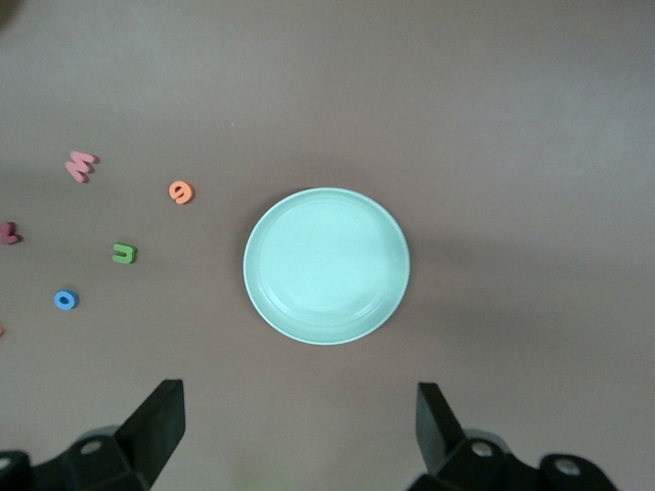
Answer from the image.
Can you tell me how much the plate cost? I can't tell its price from the photo.
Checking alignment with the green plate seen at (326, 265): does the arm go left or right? right
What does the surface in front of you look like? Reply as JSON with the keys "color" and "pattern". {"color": "grey", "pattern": "plain"}
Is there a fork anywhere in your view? No, there's no fork.
